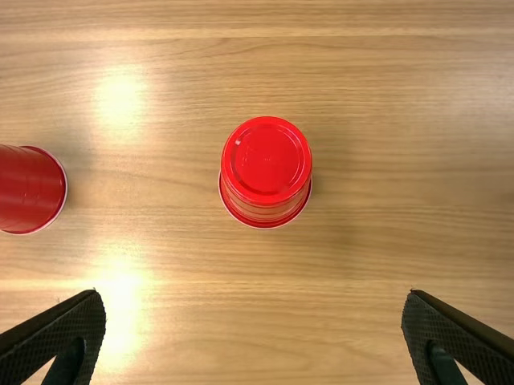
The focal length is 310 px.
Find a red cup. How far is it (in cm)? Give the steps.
Position in the image: (265, 182)
Opposite edges: (221, 170), (311, 174)
Apparent span = √((311 − 221)² + (174 − 170)²) = 90 px
True span ≈ 6.1 cm
Depth = focal length × true span ÷ apparent span = 310 × 6.1 ÷ 90 = 21.0 cm
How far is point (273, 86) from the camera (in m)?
0.34
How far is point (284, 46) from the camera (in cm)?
34.1
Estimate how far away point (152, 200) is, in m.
0.33
